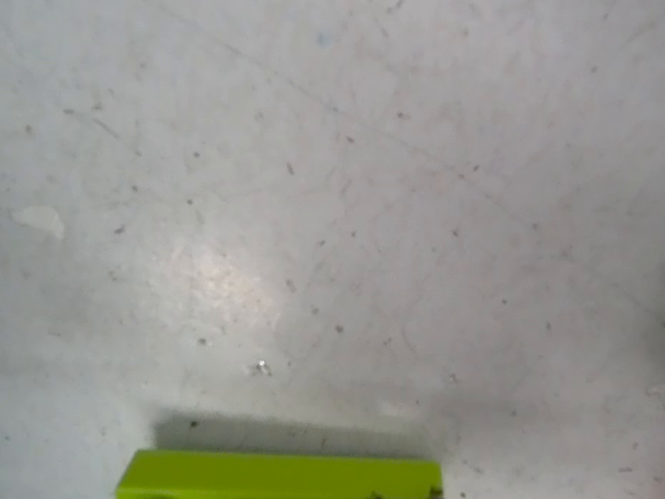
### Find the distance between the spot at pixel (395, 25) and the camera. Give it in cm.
7.8 cm

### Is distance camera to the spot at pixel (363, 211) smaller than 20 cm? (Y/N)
Y

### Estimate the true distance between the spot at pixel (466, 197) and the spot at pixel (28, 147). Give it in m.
0.076 m

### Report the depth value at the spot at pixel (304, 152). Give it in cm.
8.6 cm

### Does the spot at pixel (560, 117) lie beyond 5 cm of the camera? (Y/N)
Y

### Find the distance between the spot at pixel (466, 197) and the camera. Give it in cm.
8.5 cm

